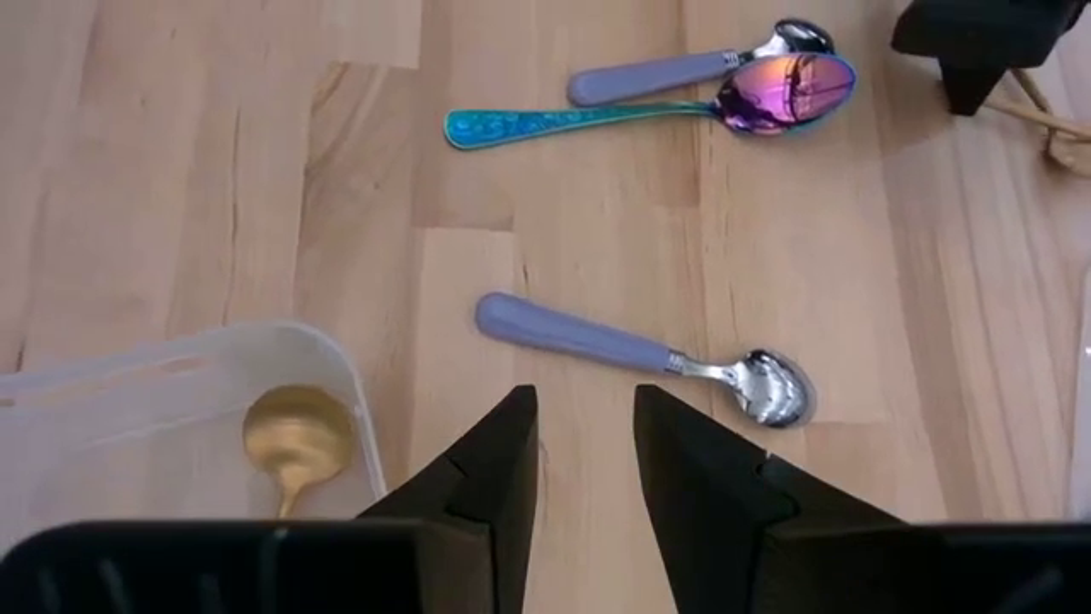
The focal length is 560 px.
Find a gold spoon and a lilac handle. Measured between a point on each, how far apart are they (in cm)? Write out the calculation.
Gold spoon: pixel (294, 434), depth ≈ 19.7 cm
Lilac handle: pixel (629, 355), depth ≈ 24.2 cm
Difference across the image ≈ 12.9 cm
Depth difference = 24.2 - 19.7 = 4.5 cm
Straight-line distance = √(difference across the image² + depth difference²) = √(12.9² + 4.5²) = 13.7 cm
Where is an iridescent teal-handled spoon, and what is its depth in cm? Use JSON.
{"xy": [650, 104], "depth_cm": 27.5}
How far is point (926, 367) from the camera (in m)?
0.28
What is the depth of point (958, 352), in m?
0.28
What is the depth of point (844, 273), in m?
0.28
